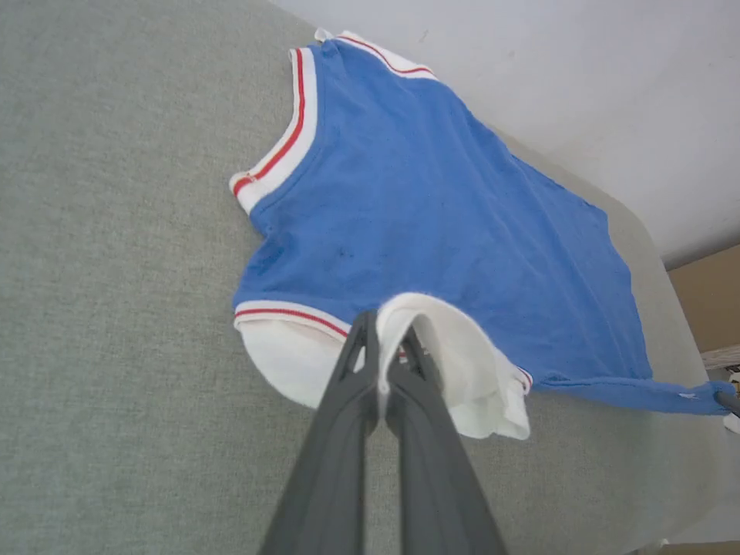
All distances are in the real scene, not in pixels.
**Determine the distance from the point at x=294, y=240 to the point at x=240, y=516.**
14.2 centimeters

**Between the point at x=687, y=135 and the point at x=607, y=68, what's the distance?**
26.5 centimeters

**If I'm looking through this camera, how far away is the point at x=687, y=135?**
65.4 centimeters

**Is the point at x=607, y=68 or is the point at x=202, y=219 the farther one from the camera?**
the point at x=607, y=68

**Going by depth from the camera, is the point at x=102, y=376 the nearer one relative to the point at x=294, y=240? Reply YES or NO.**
YES

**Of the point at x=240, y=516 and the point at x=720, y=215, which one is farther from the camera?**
the point at x=720, y=215

